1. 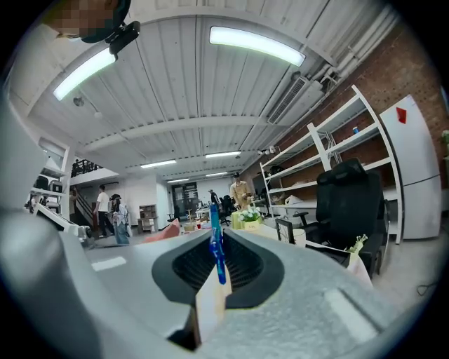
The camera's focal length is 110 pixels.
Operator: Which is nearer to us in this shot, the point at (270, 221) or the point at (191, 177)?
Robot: point at (270, 221)
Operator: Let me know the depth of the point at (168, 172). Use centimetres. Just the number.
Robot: 489
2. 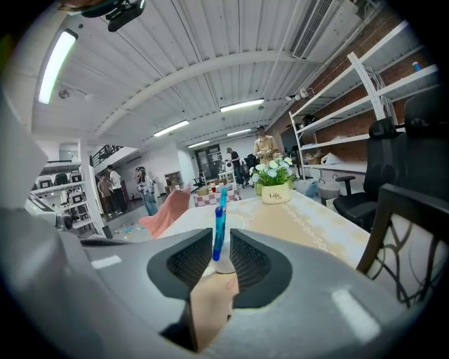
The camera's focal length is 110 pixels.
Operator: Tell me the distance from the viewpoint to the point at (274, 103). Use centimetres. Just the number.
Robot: 315
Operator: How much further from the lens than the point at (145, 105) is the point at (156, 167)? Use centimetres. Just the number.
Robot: 265
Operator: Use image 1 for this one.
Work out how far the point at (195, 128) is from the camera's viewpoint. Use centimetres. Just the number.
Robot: 251
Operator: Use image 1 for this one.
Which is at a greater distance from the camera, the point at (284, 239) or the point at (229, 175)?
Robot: point at (229, 175)
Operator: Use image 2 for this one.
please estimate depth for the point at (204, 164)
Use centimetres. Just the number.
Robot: 479
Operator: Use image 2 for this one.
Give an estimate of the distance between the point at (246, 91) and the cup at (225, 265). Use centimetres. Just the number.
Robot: 345
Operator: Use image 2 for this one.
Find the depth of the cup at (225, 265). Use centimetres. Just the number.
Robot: 15
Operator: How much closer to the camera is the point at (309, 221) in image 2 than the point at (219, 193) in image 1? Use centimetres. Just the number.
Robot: 501
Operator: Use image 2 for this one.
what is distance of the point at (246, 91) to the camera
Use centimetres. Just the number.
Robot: 241
